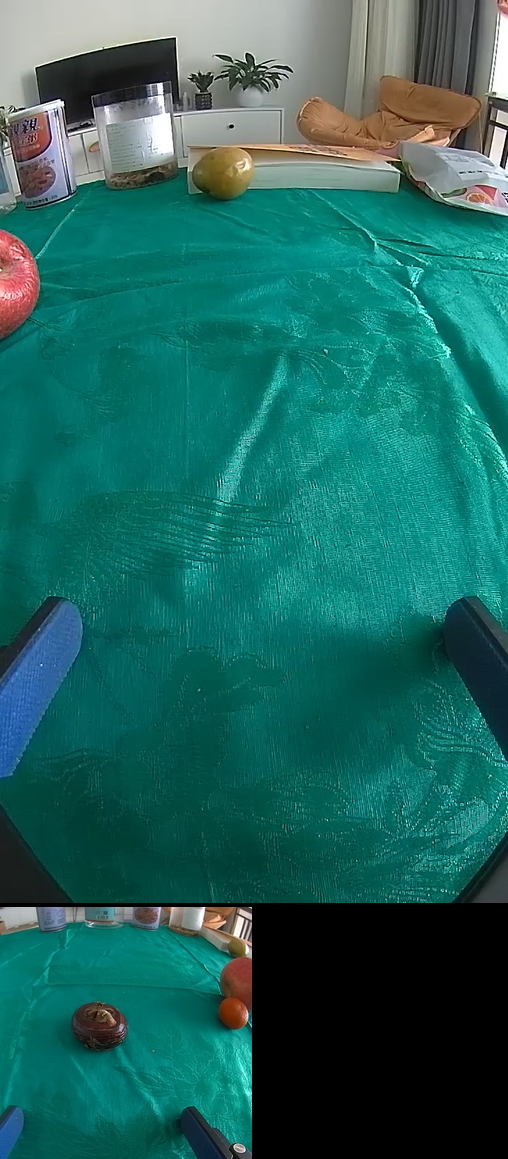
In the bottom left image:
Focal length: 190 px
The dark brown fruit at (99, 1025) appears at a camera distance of 13.2 centimeters.
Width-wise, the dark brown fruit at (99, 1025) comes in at 4.3 centimeters.
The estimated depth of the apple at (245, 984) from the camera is 14.1 centimeters.
